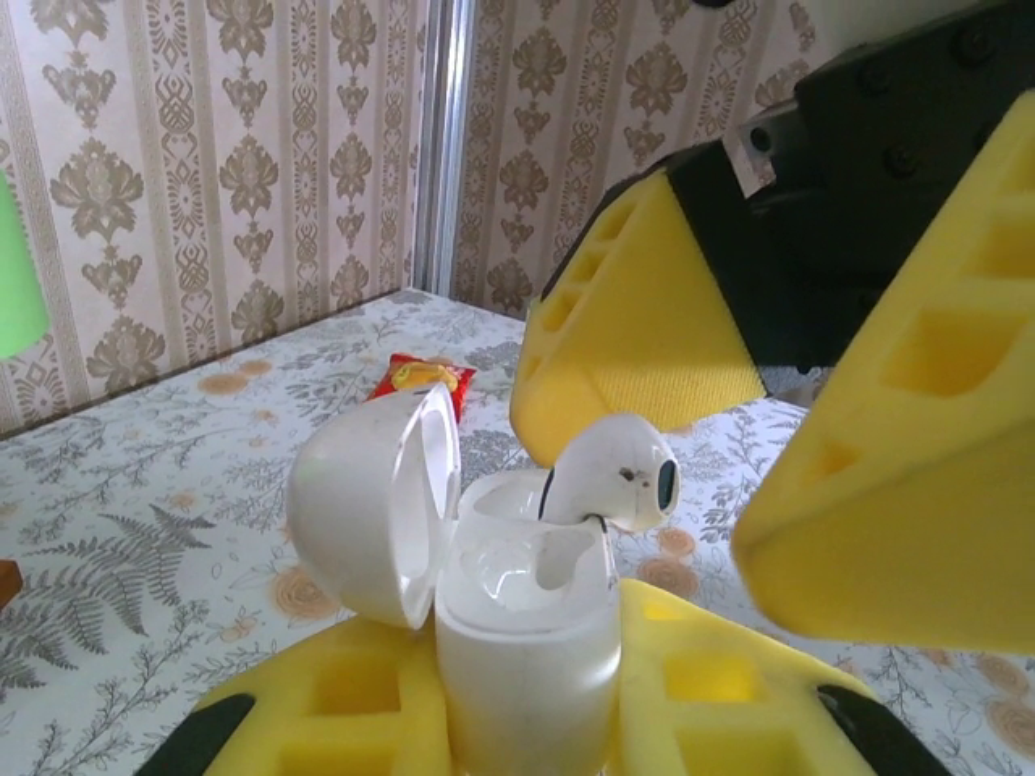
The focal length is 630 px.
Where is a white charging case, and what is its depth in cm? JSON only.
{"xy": [526, 641], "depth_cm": 5.9}
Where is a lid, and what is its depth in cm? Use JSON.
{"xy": [364, 510], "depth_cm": 6.1}
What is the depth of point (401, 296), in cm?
80.9
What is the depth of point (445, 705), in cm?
6.3
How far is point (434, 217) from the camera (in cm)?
83.1
